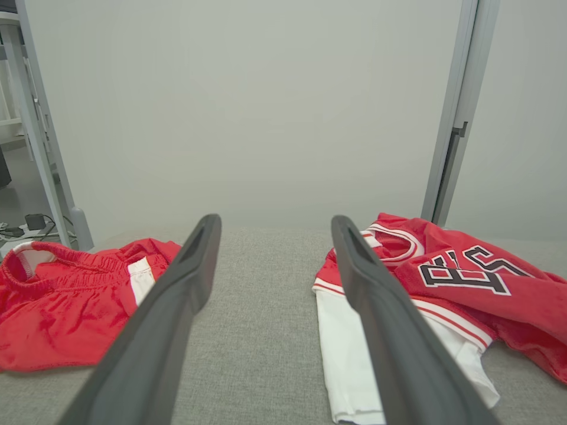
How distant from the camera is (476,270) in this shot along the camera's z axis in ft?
0.916

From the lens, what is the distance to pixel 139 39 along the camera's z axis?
24.83 inches

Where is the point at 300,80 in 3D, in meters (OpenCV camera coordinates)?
(0.038, -0.291, 0.627)

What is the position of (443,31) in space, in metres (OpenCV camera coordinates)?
(0.322, -0.364, 0.557)

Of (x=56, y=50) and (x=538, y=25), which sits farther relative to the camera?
(x=56, y=50)

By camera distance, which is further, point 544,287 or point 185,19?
point 185,19

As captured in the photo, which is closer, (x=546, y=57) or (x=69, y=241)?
(x=546, y=57)

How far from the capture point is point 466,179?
67.2 cm

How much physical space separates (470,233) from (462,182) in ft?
0.466

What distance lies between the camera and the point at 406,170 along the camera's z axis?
0.680 meters

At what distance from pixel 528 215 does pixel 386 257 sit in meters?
0.597

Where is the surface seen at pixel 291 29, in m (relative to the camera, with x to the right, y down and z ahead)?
(0.017, -0.383, 0.590)

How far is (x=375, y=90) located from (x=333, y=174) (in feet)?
0.686

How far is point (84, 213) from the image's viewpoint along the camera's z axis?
0.849m

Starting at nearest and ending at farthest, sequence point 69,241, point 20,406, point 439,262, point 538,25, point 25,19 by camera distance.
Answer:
point 20,406
point 439,262
point 538,25
point 25,19
point 69,241

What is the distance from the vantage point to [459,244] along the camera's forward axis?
0.334m

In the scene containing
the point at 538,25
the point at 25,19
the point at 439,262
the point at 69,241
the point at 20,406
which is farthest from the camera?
the point at 69,241

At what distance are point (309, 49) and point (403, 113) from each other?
0.811ft

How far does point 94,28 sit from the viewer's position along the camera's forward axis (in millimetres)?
630

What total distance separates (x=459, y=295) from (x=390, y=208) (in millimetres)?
487

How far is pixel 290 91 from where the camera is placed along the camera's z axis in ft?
2.096

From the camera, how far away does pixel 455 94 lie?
0.605 m

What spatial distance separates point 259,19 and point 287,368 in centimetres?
64.0
